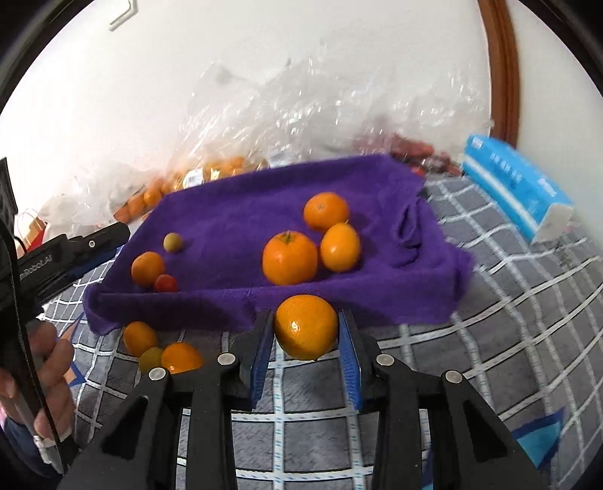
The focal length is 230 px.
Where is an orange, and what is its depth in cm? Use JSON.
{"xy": [305, 326], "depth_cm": 9.9}
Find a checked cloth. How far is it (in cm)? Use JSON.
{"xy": [490, 339], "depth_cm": 11.0}
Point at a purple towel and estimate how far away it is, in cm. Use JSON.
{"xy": [241, 211], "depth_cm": 28.4}
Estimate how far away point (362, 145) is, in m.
0.289
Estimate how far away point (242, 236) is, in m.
0.244
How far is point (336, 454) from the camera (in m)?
0.091
